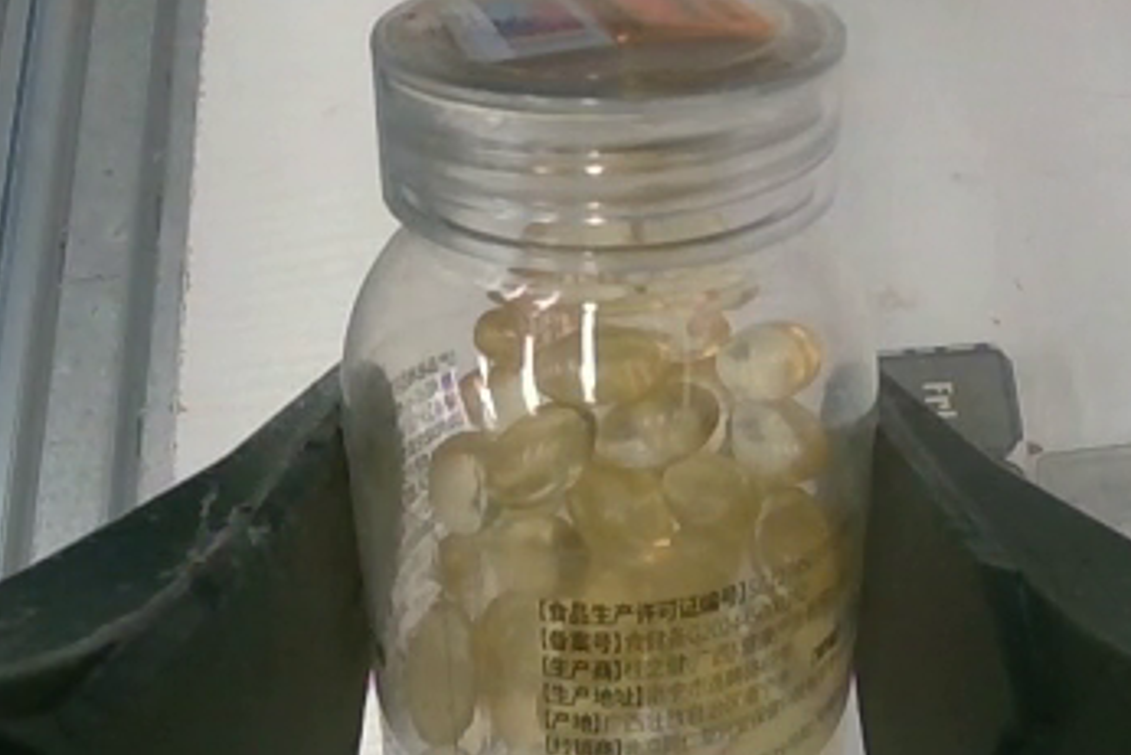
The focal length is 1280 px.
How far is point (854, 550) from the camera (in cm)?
12.0
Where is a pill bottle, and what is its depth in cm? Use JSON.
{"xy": [612, 377], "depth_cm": 10.0}
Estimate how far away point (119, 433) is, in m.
0.358
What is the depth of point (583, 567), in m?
0.104
